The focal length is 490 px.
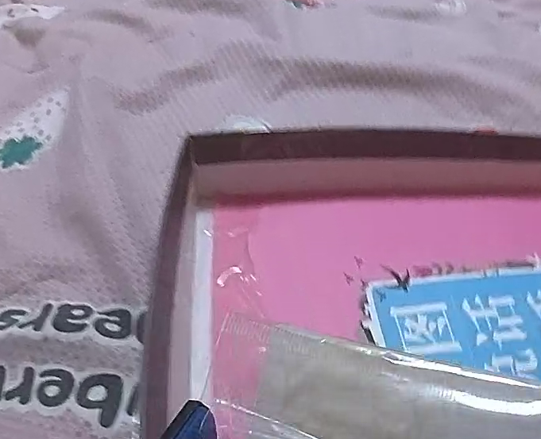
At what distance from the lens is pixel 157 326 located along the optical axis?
16.3cm

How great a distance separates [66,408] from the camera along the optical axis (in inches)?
6.76

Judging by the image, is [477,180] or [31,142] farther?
[31,142]

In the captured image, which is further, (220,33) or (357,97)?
(220,33)

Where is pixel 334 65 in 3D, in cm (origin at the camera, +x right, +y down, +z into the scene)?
(4.0, -10.7, 32.5)

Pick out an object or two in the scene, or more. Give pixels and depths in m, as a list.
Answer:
- shallow box (196, 148): 0.235 m
- grey insert (403, 438): 0.094 m

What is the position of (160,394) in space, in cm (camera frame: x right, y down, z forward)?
(-3.8, 5.5, 15.1)

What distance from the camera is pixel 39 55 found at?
1.227ft

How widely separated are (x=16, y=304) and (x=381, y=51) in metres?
0.293

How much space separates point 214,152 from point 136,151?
2.24 inches

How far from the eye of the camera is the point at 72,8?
44.9 cm

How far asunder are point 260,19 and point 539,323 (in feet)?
1.036

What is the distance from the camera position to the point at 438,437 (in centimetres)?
9.3

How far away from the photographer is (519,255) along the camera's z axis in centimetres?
22.2

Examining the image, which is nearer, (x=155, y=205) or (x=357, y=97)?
(x=155, y=205)

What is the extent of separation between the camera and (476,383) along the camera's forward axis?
0.317ft

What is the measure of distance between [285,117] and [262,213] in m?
0.079

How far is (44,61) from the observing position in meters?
0.363
